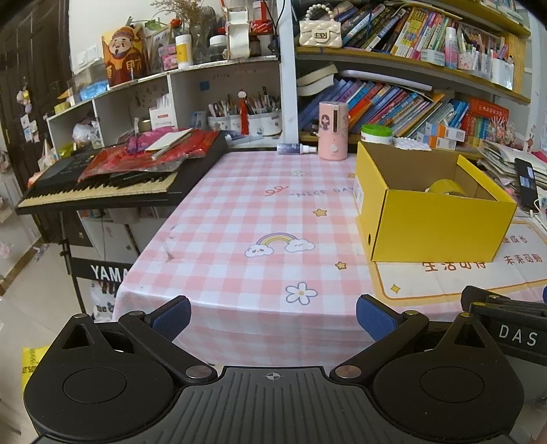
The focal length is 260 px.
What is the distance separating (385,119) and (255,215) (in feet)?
1.956

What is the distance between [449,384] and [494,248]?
1.340 feet

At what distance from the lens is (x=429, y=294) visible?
0.292 meters

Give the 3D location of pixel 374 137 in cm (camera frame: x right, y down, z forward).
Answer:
(26.8, -26.5, 61.6)

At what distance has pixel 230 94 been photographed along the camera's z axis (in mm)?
926

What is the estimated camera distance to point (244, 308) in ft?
0.985

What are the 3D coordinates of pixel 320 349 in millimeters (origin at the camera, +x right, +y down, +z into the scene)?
(59, 147, 303)

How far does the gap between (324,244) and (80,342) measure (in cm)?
35.6

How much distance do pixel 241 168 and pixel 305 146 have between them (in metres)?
0.208

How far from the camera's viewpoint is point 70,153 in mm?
901

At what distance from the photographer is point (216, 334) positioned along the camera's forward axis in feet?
1.058

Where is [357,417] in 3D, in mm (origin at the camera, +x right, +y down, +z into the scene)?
(18, 39, 43)

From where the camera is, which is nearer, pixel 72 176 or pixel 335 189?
pixel 335 189

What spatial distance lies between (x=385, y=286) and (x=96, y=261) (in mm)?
1132

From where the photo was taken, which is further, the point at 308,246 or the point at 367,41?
the point at 367,41

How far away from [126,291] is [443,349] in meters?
0.381

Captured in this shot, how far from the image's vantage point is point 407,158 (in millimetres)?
447

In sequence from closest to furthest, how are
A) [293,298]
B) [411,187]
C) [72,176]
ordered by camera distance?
1. [293,298]
2. [411,187]
3. [72,176]

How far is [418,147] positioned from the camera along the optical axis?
641 mm

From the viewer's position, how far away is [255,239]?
40.8 centimetres

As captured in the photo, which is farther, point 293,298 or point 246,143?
point 246,143

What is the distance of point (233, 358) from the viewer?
335mm

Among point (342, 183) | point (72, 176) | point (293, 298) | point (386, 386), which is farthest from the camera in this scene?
point (72, 176)
